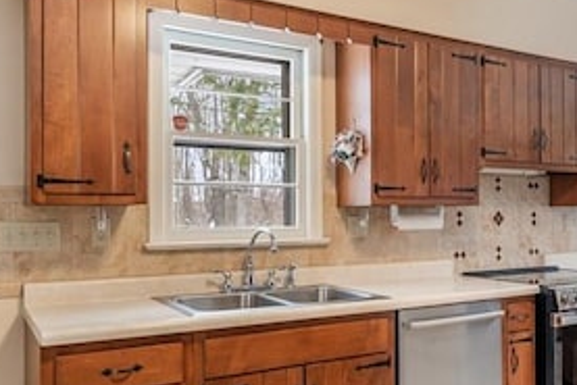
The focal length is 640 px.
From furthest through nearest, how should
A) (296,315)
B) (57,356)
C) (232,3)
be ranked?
1. (232,3)
2. (296,315)
3. (57,356)

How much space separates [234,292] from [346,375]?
65 cm

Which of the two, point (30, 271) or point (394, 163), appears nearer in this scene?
point (30, 271)

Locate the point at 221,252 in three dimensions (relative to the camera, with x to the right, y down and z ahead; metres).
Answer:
(-0.30, 0.28, 3.01)

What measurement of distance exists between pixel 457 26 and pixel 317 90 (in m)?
0.93

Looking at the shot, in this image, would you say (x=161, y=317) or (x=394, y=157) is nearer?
(x=161, y=317)

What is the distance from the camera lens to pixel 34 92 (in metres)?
2.47

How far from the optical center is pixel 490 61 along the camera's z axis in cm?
357

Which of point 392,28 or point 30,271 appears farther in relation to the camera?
point 392,28

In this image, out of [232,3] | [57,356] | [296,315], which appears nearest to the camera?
[57,356]

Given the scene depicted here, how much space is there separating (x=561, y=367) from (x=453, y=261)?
89 cm

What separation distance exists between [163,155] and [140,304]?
666 millimetres

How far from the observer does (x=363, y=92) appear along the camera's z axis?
3.18m

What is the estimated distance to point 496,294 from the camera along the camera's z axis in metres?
2.94

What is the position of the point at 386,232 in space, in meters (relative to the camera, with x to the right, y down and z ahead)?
(0.55, 0.22, 3.48)

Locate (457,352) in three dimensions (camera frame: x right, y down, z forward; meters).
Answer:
(0.77, 0.73, 2.83)

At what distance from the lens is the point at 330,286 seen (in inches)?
125

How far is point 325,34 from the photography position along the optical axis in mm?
3133

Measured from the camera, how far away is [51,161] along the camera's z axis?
2485 mm

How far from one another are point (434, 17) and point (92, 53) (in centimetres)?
181

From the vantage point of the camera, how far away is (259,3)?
2.96 meters

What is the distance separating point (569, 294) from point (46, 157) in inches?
97.0

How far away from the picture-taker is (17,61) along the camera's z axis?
108 inches
